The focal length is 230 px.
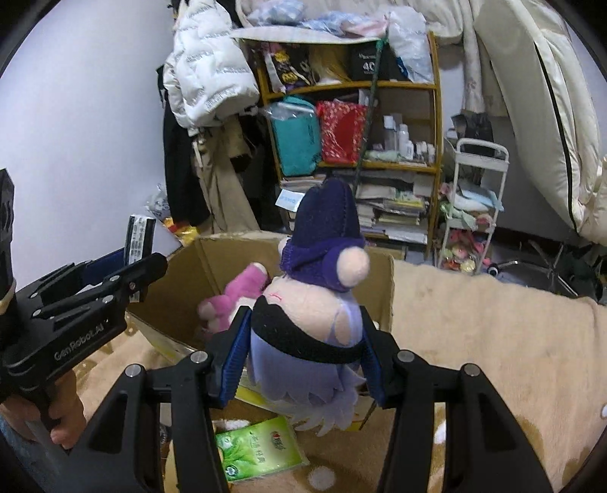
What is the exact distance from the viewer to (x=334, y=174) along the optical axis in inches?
38.03

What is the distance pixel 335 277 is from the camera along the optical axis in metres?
0.089

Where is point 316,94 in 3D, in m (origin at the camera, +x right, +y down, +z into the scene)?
(0.057, -0.618, 0.770)

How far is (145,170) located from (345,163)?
0.956 m

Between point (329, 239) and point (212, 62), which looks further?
point (212, 62)

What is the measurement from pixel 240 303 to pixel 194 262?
9.4 cm

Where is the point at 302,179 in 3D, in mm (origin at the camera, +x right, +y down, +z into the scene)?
(1, -306, 958)

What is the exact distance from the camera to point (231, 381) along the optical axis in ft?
0.233

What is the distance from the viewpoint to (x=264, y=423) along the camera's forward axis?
0.169 m

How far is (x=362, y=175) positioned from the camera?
0.922 metres

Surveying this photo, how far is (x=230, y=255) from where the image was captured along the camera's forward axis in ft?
0.932

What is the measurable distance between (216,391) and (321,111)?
0.934 meters

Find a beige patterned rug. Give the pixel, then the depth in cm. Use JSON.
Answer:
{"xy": [474, 330], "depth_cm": 23.6}

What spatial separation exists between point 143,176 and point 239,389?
3.811 feet

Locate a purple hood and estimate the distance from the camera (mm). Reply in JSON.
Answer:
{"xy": [323, 296], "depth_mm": 91}

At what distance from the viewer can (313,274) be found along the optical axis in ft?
0.311

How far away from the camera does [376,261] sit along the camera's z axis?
0.729ft

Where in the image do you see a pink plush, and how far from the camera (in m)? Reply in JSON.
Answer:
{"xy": [235, 296], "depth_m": 0.256}

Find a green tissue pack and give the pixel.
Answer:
(258, 455)

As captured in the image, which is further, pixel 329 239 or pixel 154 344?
pixel 154 344

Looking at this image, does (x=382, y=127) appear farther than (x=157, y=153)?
No
